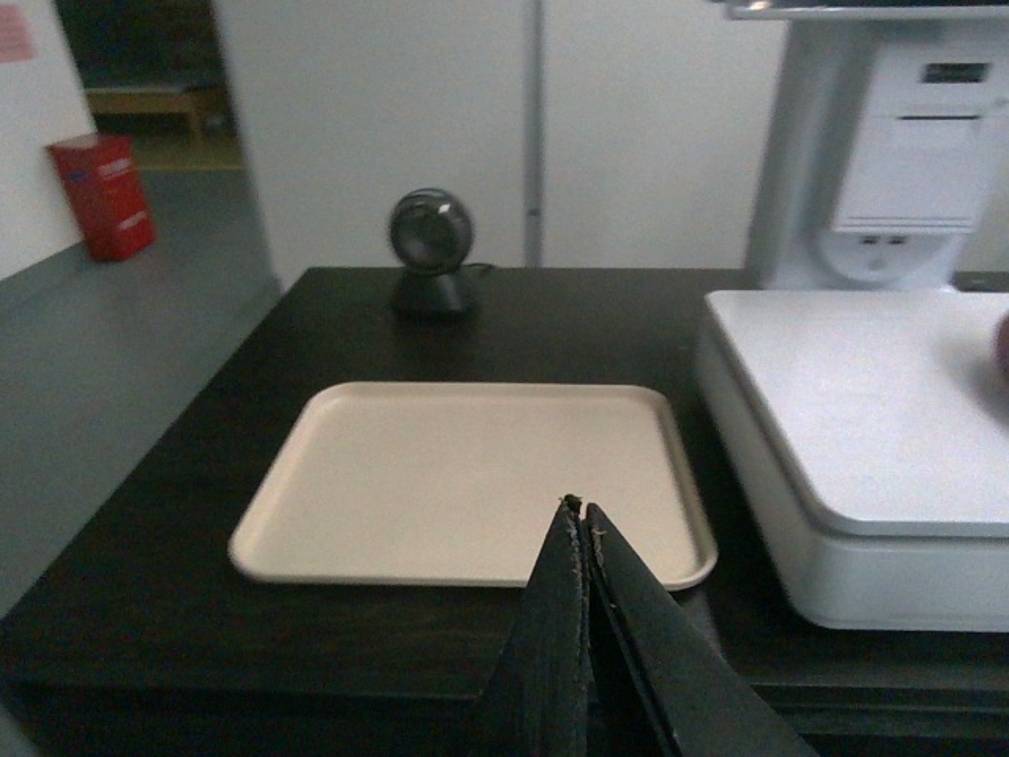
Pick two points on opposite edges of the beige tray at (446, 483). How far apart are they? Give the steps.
Actual size ~ 30.5 cm
Edge pixels: (263, 482), (693, 486)
Size in the image = sqrt((693 - 263)**2 + (486 - 482)**2) = 430 px
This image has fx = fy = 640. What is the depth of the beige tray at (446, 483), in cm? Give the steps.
Distance from the camera = focal length * actual size / size in the image = 640 * 30.5 / 430 = 45.4 cm
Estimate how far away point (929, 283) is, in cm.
61.2
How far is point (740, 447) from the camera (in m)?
0.435
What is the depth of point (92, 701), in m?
0.343
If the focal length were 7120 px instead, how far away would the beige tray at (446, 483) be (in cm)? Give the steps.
Distance from the camera = focal length * actual size / size in the image = 7120 * 30.5 / 430 = 505.0 cm
